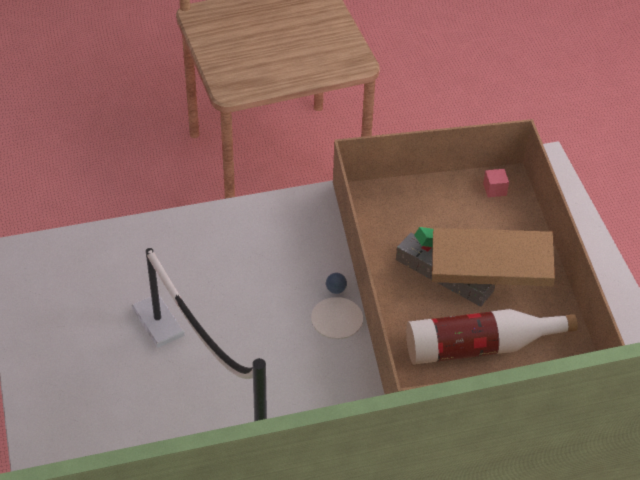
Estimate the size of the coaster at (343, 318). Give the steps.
Physical size ≈ 9.3 cm
Edge pixels: (311, 318), (362, 318)
Size in the image = 362 - 311 = 51 px
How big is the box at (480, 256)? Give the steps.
Physical size ≈ 21.6 cm
Edge pixels: (433, 255), (553, 258)
Size in the image = √((553 - 433)² + (258 - 255)²) = 120 px
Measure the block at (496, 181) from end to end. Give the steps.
Physical size ≈ 5.4 cm
Edge pixels: (496, 169), (496, 196)
Size in the image = 196 - 169 = 27 px
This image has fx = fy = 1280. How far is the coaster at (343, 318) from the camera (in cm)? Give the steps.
Depth = focal length × physical size / size in the image = 1280 × 9.3 / 51 = 233.4 cm
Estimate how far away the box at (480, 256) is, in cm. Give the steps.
Depth = focal length × physical size / size in the image = 1280 × 21.6 / 120 = 230.4 cm
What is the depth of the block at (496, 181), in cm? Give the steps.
Depth = focal length × physical size / size in the image = 1280 × 5.4 / 27 = 256.0 cm
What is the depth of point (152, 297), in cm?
226.3
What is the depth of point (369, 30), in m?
4.042
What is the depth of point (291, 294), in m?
2.377
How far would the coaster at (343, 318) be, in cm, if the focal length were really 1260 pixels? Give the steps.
Depth = focal length × physical size / size in the image = 1260 × 9.3 / 51 = 229.8 cm
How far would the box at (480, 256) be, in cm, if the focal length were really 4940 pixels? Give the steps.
Depth = focal length × physical size / size in the image = 4940 × 21.6 / 120 = 889.2 cm
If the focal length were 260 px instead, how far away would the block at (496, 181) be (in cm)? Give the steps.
Depth = focal length × physical size / size in the image = 260 × 5.4 / 27 = 52.0 cm
